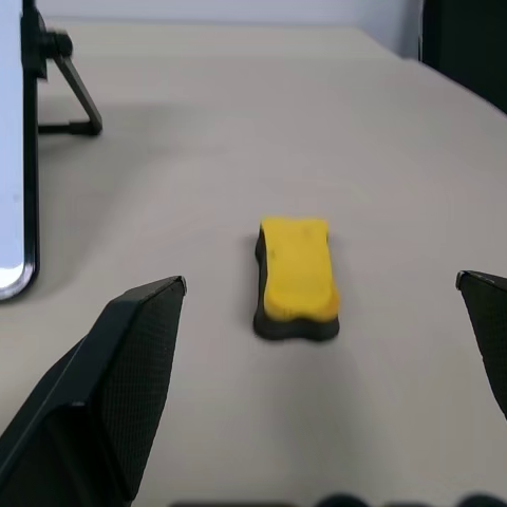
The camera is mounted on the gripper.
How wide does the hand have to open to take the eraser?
Somewhere near 35 millimeters.
